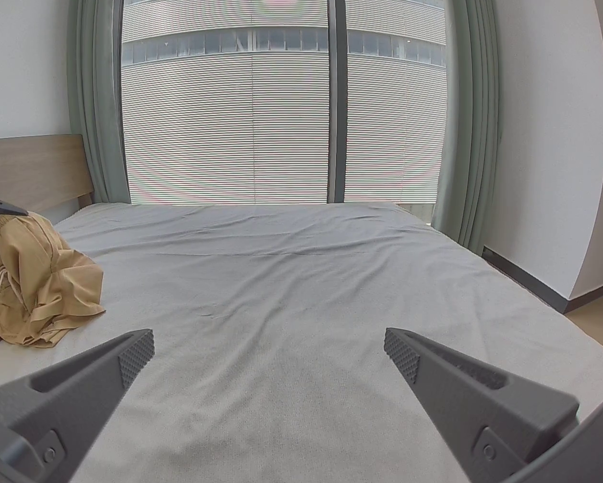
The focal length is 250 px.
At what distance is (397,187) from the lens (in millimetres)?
1569

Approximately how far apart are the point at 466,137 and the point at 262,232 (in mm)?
1381

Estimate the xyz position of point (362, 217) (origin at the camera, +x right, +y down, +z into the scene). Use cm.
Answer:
(30.5, -11.3, 122.9)

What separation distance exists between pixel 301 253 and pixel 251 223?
0.37 m

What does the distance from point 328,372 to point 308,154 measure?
1364 mm

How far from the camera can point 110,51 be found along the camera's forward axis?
3.100ft

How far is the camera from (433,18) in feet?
3.85

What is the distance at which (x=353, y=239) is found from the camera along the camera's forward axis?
0.99 meters

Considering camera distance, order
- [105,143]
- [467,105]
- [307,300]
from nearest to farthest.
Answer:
[307,300]
[105,143]
[467,105]

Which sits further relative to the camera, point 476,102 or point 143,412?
point 476,102

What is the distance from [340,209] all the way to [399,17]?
131.3 centimetres

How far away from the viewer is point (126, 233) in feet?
2.98

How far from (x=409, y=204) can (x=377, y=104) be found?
68.4 cm

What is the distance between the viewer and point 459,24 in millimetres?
1071

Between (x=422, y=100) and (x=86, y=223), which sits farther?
(x=422, y=100)

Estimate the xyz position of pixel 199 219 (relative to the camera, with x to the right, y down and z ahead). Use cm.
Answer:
(-49.6, -9.9, 114.3)

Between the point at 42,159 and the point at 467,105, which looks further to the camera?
the point at 467,105

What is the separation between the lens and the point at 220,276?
0.69 metres

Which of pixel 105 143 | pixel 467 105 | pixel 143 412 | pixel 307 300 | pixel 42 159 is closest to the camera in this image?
pixel 143 412

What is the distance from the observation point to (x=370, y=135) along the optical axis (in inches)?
56.27

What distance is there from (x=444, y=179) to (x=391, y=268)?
3.438ft

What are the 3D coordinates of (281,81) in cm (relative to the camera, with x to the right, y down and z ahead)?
(-10.3, -97.5, 133.6)

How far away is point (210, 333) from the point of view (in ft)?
1.60
